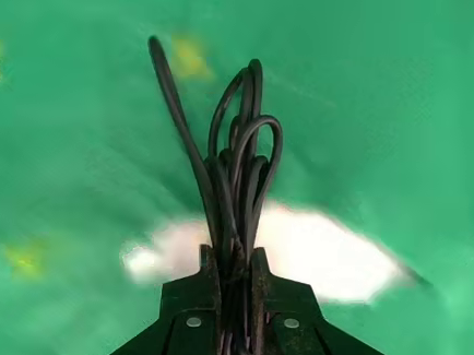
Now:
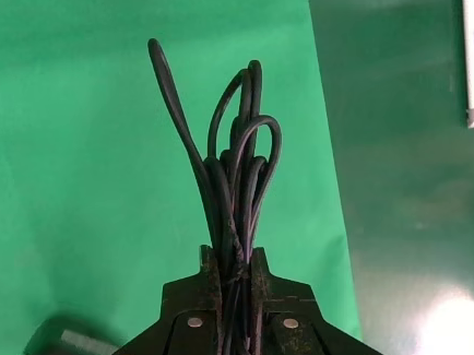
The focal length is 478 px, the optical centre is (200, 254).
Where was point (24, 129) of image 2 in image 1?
[424, 318]
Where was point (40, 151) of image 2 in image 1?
[436, 349]
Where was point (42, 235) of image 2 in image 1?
out of view
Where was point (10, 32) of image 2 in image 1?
[440, 184]
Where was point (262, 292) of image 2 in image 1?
on the gripper
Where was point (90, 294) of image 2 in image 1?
out of view
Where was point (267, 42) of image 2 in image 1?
out of view
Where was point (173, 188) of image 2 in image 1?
out of view
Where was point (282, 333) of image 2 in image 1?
on the gripper
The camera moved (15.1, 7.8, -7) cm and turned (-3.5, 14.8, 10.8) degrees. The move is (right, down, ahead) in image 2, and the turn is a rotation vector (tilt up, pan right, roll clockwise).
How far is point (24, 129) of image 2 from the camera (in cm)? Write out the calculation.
Same point in image 1: (424, 318)
Lens distortion: small
With the camera's turn undone = (424, 318) rotated by (3.5, -14.8, -10.8) degrees = (291, 256)
Disparity in x = 291 − 24 = 267 px
Pixels from centre = 291 − 200 = 91 px
Depth = (focal length × move right − pixels from centre × move ahead) / disparity = (478 × 15.1 − 91 × (-7)) / 267 = (7217.8 − (-637)) / 267 = 7854.8 / 267 = 29.4 cm
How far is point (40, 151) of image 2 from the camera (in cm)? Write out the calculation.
Same point in image 1: (436, 349)
Lens distortion: small
With the camera's turn undone = (436, 349) rotated by (3.5, -14.8, -10.8) degrees = (306, 282)
Disparity in x = 306 − 40 = 266 px
Pixels from centre = 306 − 200 = 106 px
Depth = (focal length × move right − pixels from centre × move ahead) / disparity = (478 × 15.1 − 106 × (-7)) / 266 = (7217.8 − (-742)) / 266 = 7959.8 / 266 = 29.9 cm
